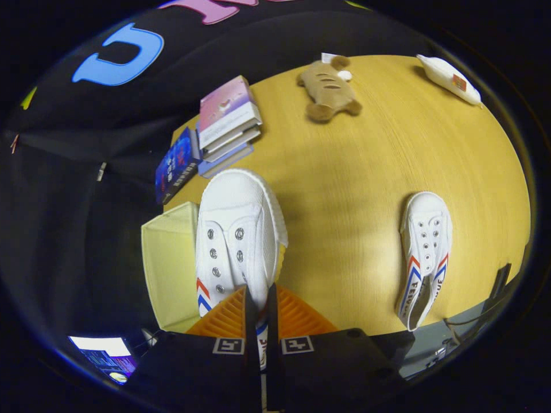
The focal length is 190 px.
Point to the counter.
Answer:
[350,189]

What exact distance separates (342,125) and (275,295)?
388 millimetres

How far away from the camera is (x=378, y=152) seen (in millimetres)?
309

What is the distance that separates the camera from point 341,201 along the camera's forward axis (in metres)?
0.332

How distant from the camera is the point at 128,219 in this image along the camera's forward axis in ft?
2.620

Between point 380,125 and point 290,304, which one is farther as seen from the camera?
point 380,125

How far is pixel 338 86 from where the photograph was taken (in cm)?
31.0

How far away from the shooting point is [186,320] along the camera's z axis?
33.3 centimetres

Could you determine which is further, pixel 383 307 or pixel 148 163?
pixel 148 163

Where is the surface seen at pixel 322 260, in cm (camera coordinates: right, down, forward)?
(8.9, 11.3, 33.0)

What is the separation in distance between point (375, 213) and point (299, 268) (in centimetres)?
18.5

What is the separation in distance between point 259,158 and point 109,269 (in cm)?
97.4

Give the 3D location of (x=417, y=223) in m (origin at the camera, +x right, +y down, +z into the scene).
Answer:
(0.215, 0.026, 0.224)

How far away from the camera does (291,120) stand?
0.421 m

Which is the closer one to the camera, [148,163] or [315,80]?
[315,80]

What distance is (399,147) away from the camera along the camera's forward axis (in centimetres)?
28.7

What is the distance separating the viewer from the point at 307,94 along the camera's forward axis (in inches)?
16.29

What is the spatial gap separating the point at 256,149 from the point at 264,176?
91mm
